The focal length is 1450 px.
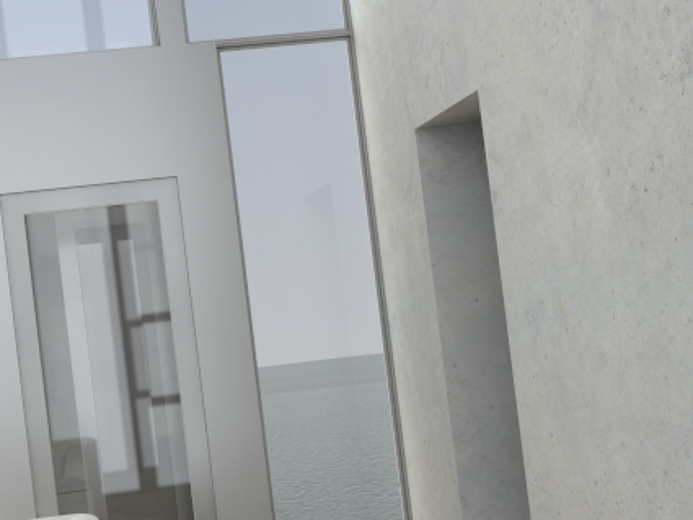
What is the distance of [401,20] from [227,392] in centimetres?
185

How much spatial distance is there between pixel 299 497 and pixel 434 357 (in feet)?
3.68

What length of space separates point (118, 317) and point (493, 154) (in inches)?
88.5

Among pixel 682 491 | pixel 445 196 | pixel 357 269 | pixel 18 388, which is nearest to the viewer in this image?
pixel 682 491

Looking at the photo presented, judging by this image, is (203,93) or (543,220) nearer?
(543,220)

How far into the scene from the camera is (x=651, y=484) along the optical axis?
3.95 meters

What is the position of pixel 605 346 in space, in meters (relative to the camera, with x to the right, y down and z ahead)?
(0.74, 0.25, 4.16)

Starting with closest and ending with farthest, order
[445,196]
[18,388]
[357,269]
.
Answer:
[445,196] → [18,388] → [357,269]

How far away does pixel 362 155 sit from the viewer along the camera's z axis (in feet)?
22.5

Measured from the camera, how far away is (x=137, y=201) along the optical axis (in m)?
6.54

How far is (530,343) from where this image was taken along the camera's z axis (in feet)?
15.8

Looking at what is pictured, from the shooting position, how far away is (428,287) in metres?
6.01

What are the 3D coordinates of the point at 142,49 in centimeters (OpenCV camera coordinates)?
(-93, -96, 656)

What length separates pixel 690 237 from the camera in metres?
3.55

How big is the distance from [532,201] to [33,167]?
270cm

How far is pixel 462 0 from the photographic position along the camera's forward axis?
5.13 metres

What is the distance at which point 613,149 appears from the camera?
13.0 feet

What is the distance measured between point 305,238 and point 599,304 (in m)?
2.76

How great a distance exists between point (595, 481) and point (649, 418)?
51 cm

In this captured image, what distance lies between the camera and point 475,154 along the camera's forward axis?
5.99 m

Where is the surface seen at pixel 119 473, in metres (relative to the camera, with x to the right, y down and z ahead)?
(-1.02, 0.96, 6.45)

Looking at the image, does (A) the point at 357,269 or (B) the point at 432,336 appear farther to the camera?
(A) the point at 357,269
